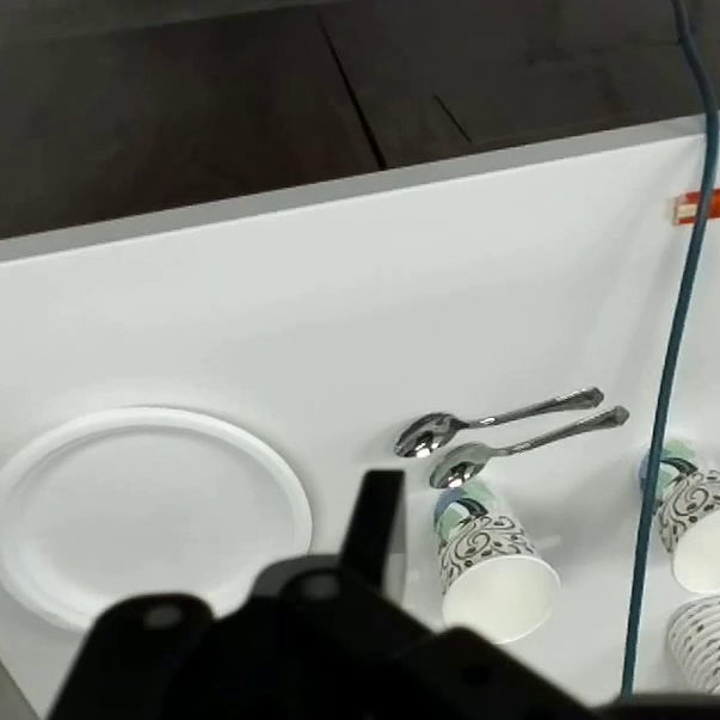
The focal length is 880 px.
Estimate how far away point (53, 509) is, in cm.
62.5
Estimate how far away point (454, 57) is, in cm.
86.0
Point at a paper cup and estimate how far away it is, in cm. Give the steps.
Pixel: (497, 576)
Endpoints: (440, 565), (541, 558)
Apparent span = √((541 - 440)² + (565 - 558)²) = 101 px
True span ≈ 7.3 cm
Depth = focal length · true span / apparent span = 880 · 7.3 / 101 = 63.6 cm
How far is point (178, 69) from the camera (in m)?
0.949
